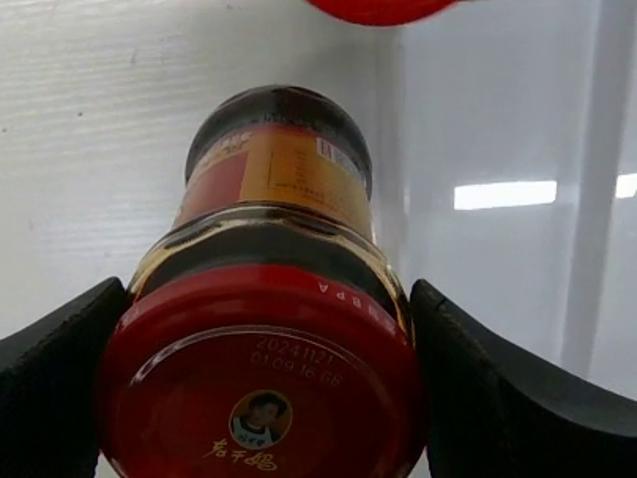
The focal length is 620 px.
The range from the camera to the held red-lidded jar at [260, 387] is 11.4 centimeters.
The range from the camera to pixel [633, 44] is 29.4 centimeters.
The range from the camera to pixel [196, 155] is 19.9 centimeters.
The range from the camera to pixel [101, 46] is 27.7 centimeters.
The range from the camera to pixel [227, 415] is 11.7 centimeters.
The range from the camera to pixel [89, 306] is 12.2 centimeters.
